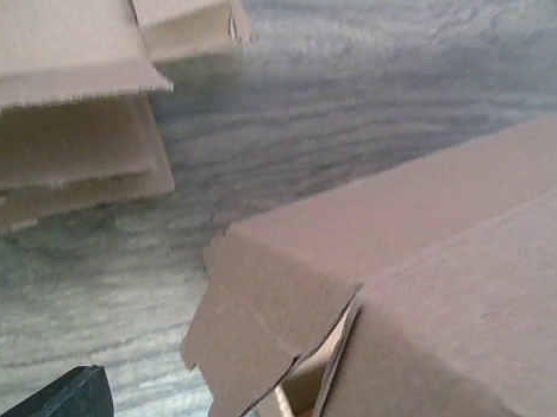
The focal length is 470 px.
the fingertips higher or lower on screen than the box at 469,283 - lower
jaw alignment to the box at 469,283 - 4 centimeters right / 2 centimeters up
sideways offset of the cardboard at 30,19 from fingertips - 11 centimeters left
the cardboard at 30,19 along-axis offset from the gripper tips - 16 centimeters
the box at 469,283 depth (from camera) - 10 centimeters
